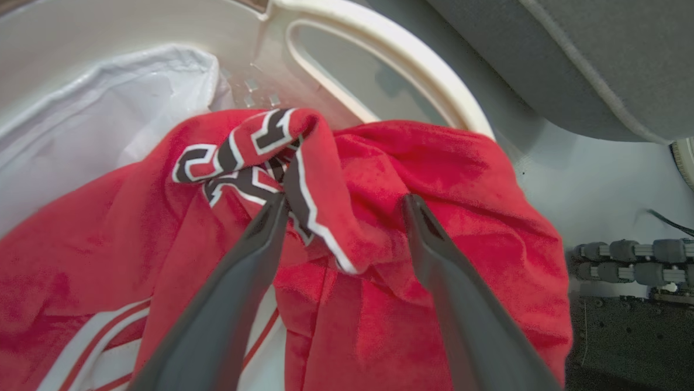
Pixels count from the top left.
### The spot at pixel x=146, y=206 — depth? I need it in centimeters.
11.6 cm.

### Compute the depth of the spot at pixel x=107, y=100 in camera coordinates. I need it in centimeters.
Estimated at 11.1 cm.

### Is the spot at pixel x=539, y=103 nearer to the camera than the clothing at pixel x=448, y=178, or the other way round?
The clothing at pixel x=448, y=178 is in front.

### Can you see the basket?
yep

